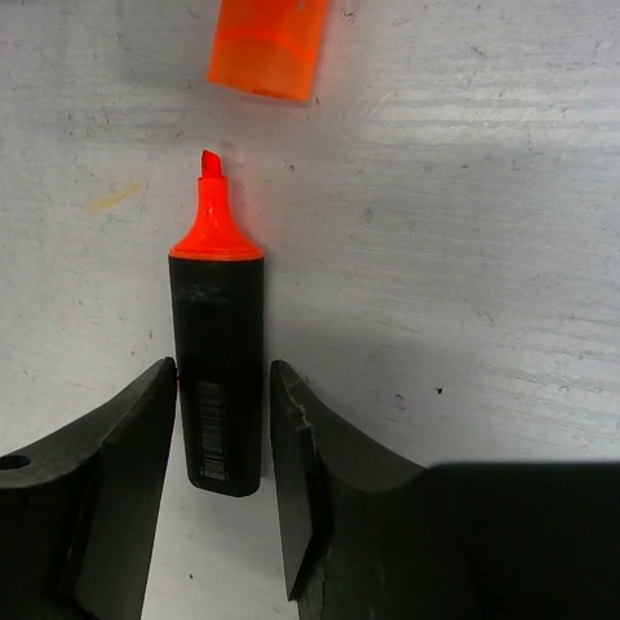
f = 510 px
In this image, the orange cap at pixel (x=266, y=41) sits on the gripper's right.
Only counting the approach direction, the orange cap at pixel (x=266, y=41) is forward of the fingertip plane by 0.042 metres.
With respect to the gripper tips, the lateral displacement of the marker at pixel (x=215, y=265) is 0.001 metres to the left.
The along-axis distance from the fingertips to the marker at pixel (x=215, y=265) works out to 0.013 metres.
